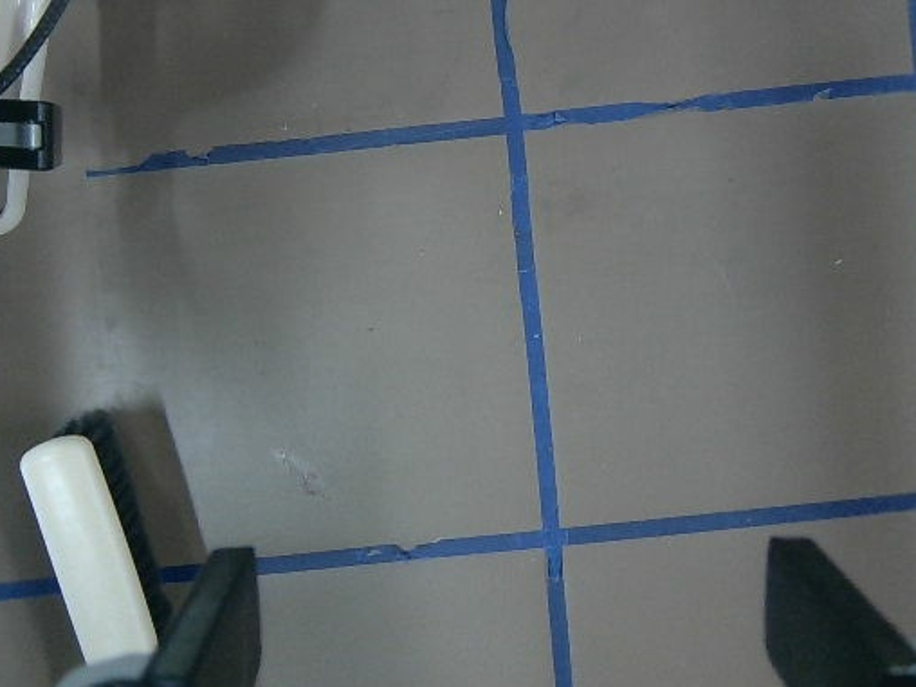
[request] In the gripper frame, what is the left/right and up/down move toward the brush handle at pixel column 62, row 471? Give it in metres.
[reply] Go 0.212 m to the left and 0.083 m down.
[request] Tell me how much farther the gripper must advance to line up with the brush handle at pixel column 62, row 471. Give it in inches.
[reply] 10.6 in from the fingertips.
